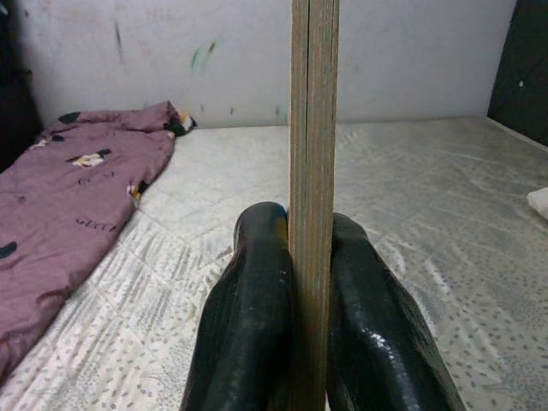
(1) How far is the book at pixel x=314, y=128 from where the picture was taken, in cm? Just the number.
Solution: 7
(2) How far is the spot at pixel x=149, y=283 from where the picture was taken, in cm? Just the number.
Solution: 63
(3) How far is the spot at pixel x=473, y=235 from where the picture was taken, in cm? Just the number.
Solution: 72
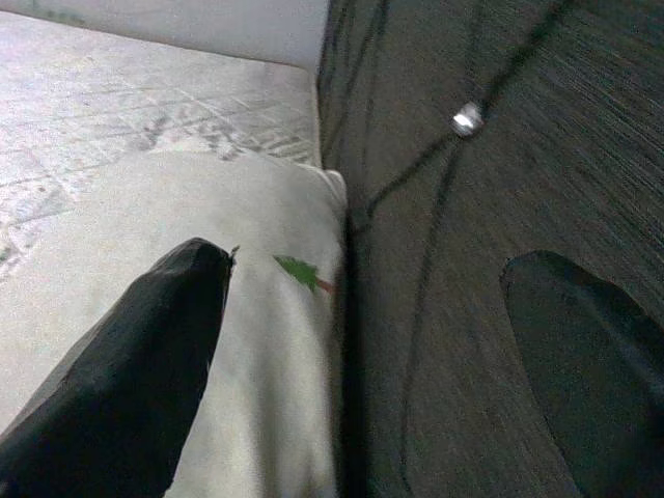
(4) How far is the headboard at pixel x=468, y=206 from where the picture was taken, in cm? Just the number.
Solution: 21
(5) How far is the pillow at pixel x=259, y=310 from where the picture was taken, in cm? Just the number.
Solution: 32
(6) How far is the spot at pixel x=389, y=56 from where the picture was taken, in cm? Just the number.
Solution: 40
